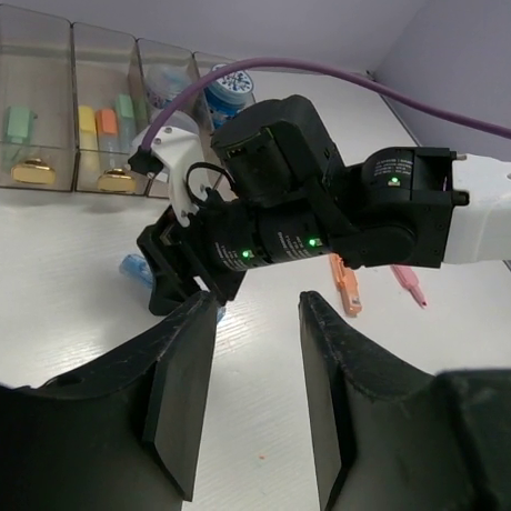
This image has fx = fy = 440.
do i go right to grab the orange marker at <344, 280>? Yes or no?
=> yes
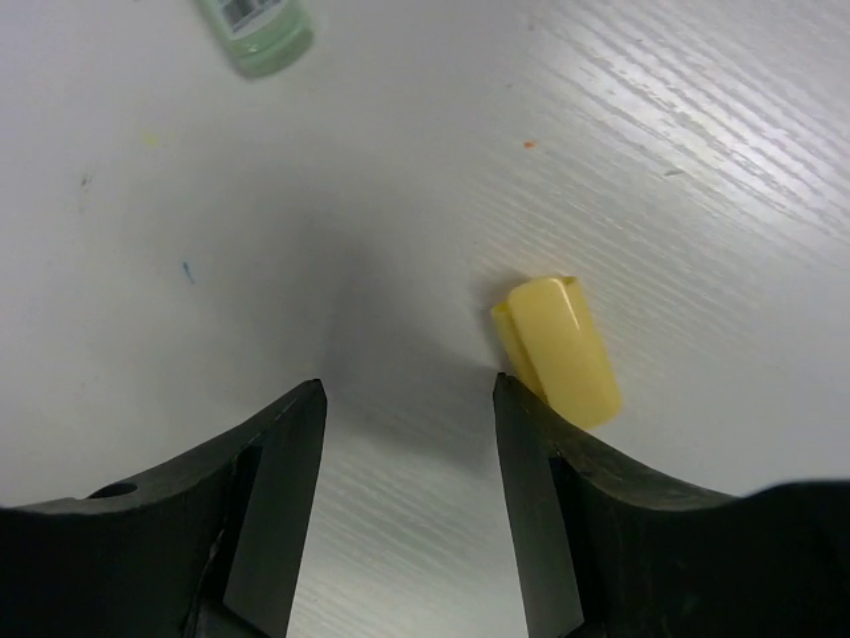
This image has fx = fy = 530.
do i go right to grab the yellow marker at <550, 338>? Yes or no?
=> yes
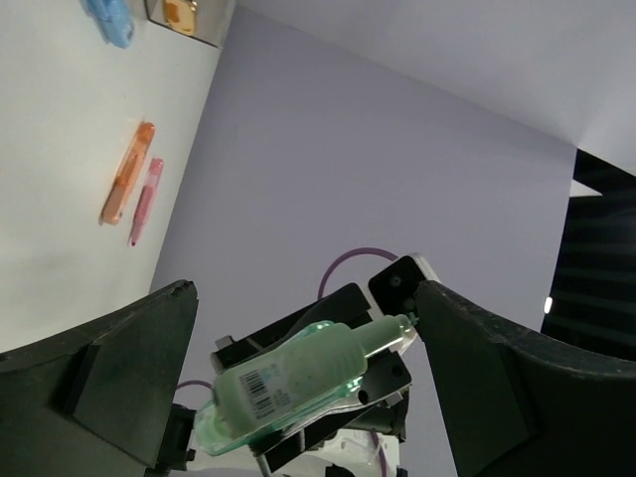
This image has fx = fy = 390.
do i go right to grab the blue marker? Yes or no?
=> no
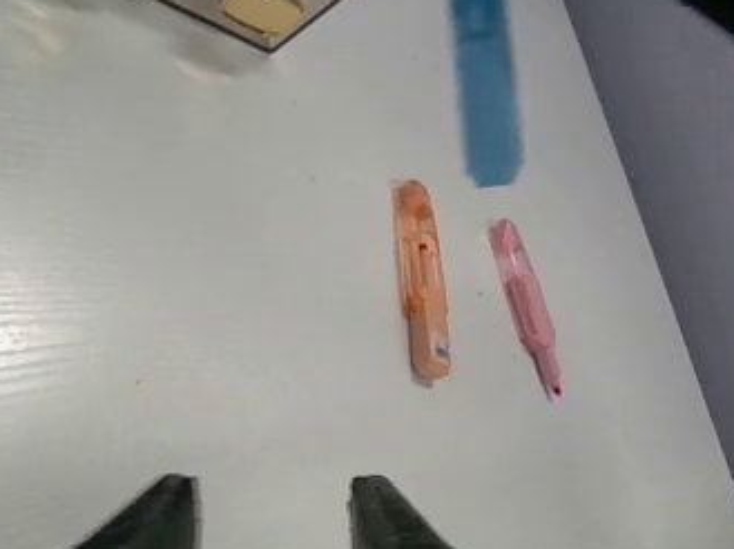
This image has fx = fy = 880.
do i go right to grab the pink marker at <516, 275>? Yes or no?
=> yes
